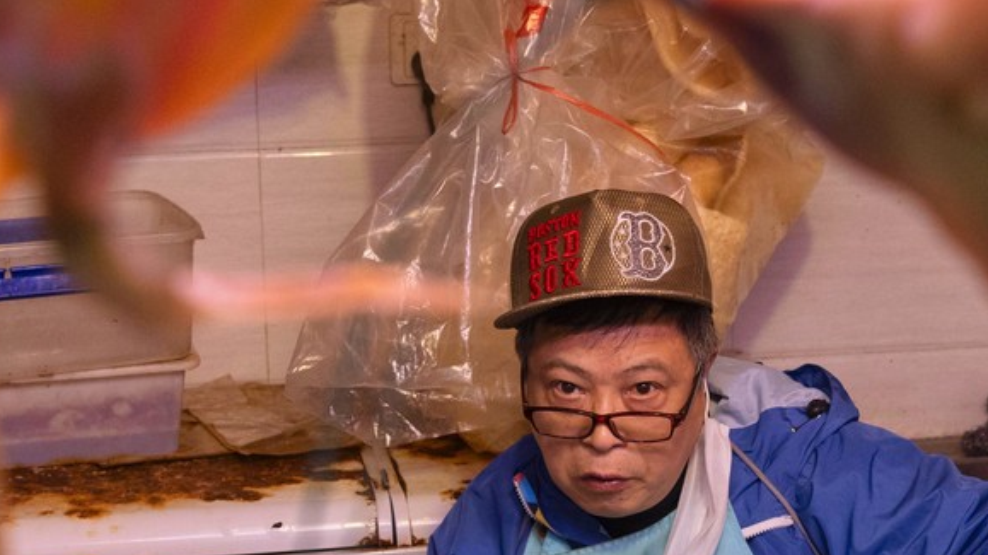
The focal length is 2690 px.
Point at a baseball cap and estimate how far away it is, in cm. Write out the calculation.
Pixel: (604, 251)
Opposite edges: (511, 265), (705, 241)
Apparent span = sqrt((705 - 511)**2 + (265 - 241)**2) = 195 px
True span ~ 17.1 cm
Distance from the camera = focal length * true span / apparent span = 2690 * 17.1 / 195 = 235.9 cm
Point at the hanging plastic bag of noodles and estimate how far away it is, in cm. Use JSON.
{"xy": [553, 108], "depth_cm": 262.8}
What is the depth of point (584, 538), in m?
2.50
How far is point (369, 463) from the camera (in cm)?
278.3
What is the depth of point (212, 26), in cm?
98.1
